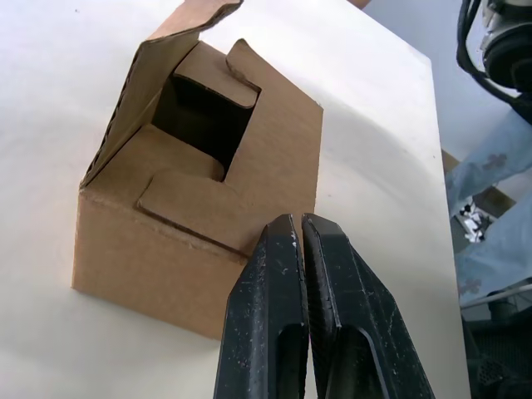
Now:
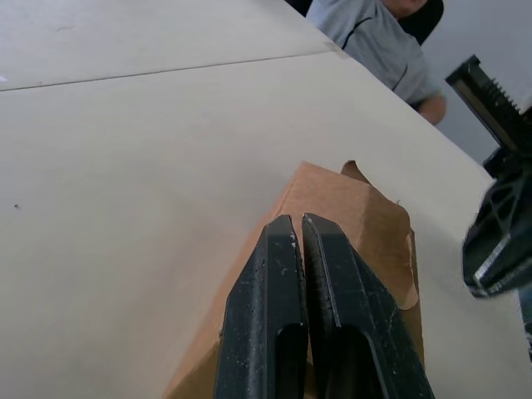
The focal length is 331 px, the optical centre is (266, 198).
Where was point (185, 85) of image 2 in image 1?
out of view
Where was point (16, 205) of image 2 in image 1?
out of view
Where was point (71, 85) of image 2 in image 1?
out of view
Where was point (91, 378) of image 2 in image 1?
out of view
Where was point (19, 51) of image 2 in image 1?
out of view
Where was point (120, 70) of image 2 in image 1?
out of view
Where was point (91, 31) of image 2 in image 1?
out of view
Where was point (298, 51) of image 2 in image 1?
out of view
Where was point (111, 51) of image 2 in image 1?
out of view
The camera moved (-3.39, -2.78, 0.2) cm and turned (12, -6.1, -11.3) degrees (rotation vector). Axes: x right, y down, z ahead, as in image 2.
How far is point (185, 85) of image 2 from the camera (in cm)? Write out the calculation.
Same point in image 1: out of view, so can't triangulate
Estimated depth ≈ 26.8 cm
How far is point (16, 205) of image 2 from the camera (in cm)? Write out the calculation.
Same point in image 1: out of view, so can't triangulate
Estimated depth ≈ 14.4 cm
